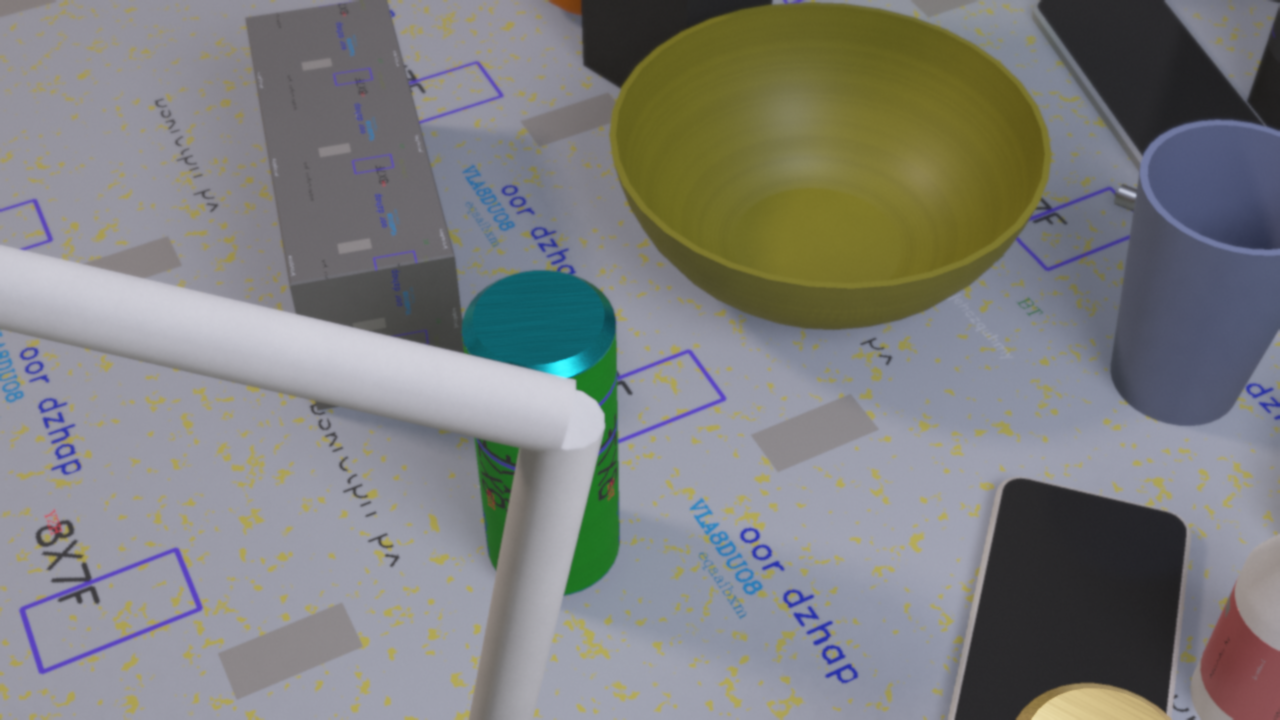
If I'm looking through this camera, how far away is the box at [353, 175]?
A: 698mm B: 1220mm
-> A
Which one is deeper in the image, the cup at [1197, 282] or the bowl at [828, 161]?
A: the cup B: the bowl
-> B
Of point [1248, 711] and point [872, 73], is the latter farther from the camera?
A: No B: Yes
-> B
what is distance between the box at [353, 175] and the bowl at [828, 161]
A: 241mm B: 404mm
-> A
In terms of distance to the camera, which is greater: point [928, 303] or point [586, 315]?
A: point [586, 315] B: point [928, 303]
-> B
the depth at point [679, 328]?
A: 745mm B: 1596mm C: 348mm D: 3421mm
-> A
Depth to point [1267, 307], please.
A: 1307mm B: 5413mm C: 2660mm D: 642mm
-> D
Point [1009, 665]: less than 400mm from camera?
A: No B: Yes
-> A
